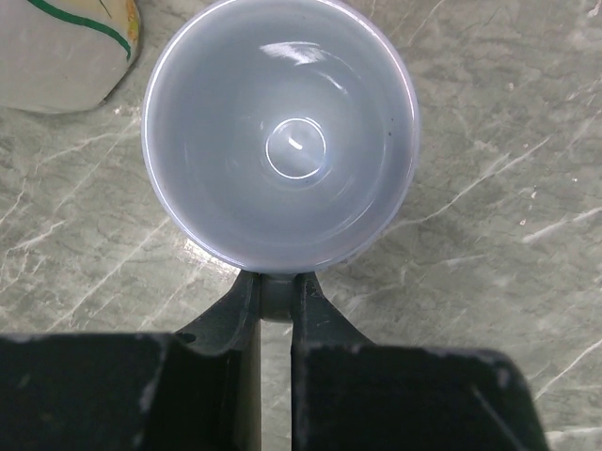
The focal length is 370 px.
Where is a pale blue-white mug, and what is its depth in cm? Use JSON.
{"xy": [280, 141], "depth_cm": 14.8}
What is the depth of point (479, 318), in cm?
21.8
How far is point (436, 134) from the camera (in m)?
0.201
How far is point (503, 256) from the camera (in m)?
0.210
